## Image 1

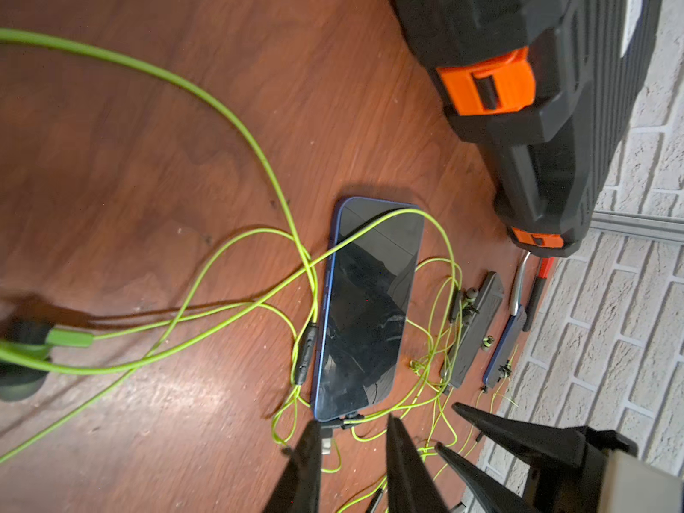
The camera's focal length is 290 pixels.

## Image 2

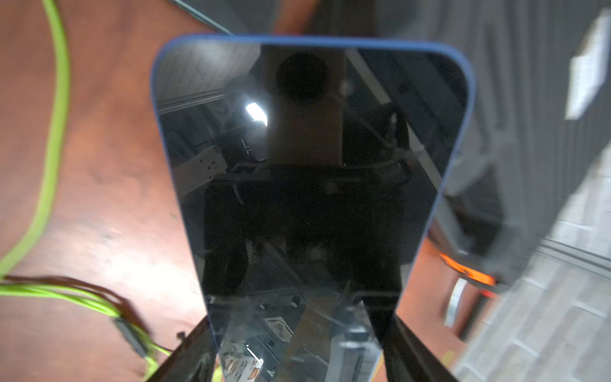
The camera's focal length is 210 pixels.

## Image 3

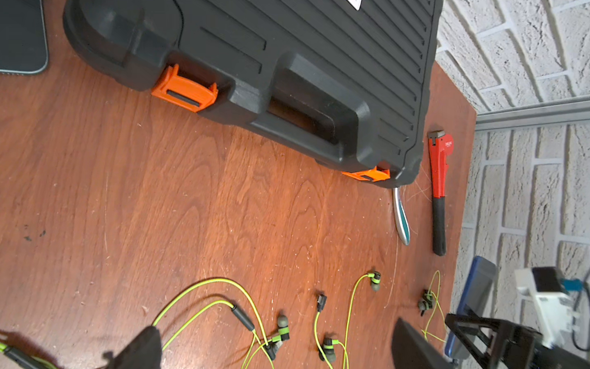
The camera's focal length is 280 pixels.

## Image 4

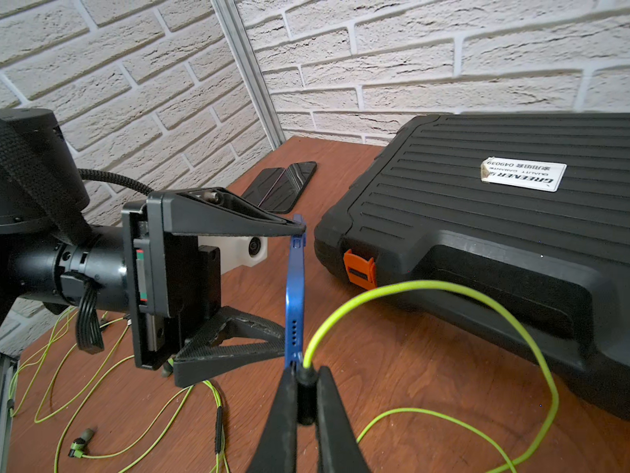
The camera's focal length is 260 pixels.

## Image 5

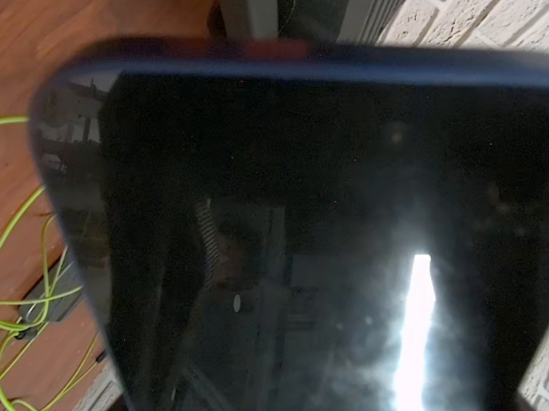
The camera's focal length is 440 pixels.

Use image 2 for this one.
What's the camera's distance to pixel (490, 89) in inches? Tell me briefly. 4.6 inches or so.
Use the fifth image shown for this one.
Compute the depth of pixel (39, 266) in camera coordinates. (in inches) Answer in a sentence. Pixel (39, 266) sits about 11.2 inches away.
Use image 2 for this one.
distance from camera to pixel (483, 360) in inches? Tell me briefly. Depth: 21.3 inches.
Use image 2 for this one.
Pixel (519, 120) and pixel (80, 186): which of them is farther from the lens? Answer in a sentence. It's pixel (519, 120).
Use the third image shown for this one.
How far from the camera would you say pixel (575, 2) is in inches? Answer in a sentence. I'd estimate 15.8 inches.
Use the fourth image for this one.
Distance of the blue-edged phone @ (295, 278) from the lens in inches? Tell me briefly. 4.8 inches, roughly.
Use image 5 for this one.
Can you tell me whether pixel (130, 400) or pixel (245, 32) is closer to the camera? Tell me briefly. Pixel (130, 400), by the look of it.
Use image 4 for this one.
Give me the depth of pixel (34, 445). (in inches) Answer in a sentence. It's about 12.5 inches away.
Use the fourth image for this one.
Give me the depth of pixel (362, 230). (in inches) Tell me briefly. 10.8 inches from the camera.
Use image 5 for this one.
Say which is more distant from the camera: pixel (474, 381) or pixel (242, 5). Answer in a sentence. That would be pixel (242, 5).
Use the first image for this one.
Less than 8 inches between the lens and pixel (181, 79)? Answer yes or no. Yes
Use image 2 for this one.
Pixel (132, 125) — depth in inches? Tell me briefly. Approximately 4.4 inches.
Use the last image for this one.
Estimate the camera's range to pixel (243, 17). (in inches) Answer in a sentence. The depth is 6.7 inches.
